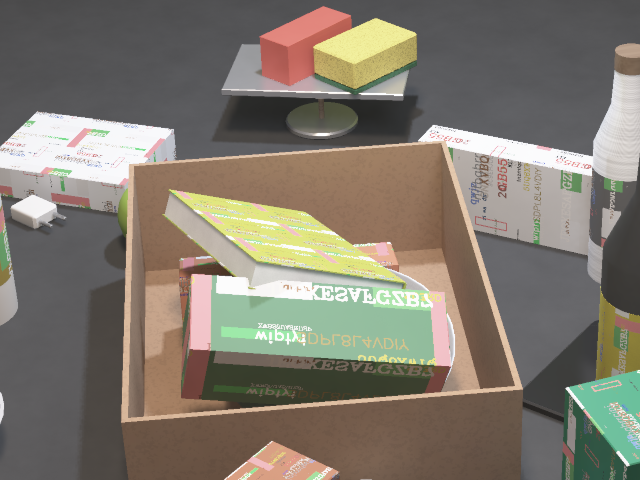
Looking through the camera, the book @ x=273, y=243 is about 1.40 m away.
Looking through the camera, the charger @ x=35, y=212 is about 1.74 m away.
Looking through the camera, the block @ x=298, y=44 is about 1.83 m away.
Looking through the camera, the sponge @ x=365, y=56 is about 1.81 m away.
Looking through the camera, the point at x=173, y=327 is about 1.57 m away.
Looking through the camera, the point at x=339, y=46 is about 1.83 m away.
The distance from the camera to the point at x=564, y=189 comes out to 1.63 m.
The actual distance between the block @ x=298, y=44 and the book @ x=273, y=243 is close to 0.48 m.
